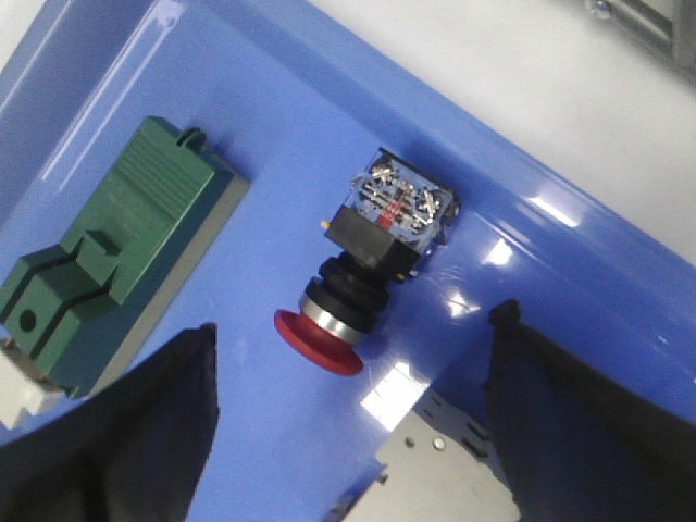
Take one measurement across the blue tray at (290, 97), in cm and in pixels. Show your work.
Actual span ≈ 17.8 cm
Edge pixels: (348, 34), (348, 491)
Apparent span = 491 - 34 = 457 px
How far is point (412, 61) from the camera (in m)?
0.225
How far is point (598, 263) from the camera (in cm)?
17.3
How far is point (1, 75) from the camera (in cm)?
25.5
